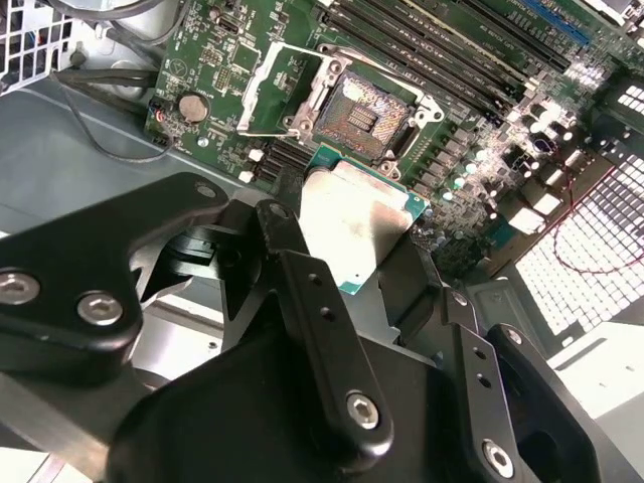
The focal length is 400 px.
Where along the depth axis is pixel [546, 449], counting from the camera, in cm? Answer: It's 9.2 cm away.
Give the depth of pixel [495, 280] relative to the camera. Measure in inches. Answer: 12.7 in.
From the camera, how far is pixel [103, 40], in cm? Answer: I'd estimate 28.4 cm.
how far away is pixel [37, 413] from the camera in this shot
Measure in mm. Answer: Looks like 57 mm.
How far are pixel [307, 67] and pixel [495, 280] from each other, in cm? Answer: Roughly 22.0 cm in a straight line.
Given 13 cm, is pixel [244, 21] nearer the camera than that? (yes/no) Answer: no
